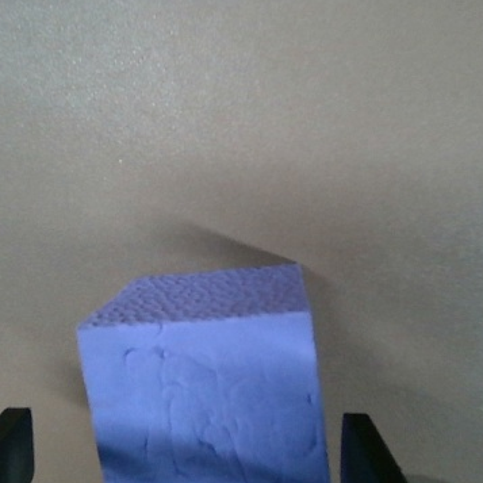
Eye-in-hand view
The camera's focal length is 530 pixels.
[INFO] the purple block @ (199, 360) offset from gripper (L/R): right 0.005 metres
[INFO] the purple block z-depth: 0.130 metres
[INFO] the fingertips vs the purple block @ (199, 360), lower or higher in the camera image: lower
